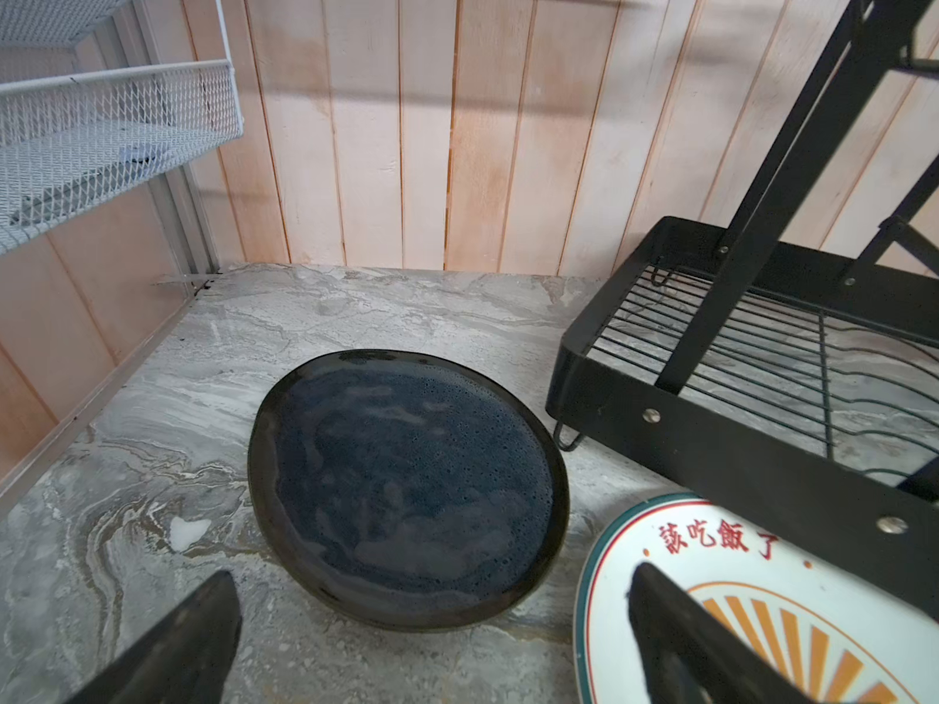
In the camera's frame, moving the glossy black round plate seen at <411, 492> to where the dish rack seen at <798, 377> is takes 31.5 cm right, 5.7 cm up and 10.5 cm forward.
The photo shows the glossy black round plate seen at <411, 492>, relative to the cream plate seen at <853, 643>, on the left.
Pushing the cream plate seen at <853, 643> to the dish rack seen at <798, 377> moves it, in depth from the camera, farther
